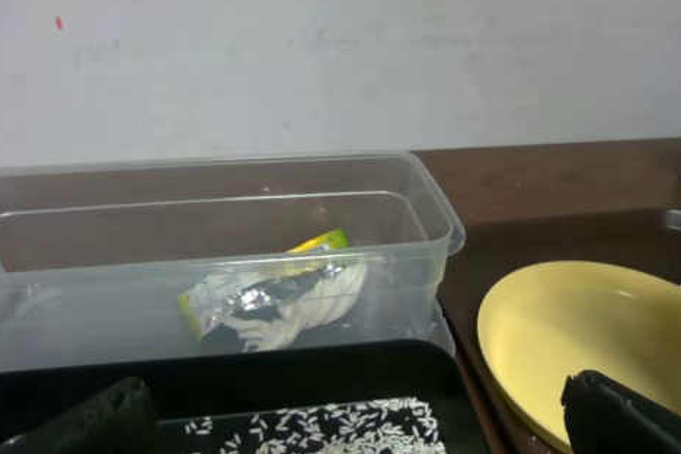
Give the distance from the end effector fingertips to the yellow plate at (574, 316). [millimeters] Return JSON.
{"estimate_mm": 300}
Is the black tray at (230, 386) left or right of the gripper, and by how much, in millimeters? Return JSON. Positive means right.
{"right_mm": -70}
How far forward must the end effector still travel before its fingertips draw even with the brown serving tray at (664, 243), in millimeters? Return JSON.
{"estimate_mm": 314}
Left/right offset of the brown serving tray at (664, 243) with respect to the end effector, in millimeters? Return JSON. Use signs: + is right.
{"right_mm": 284}
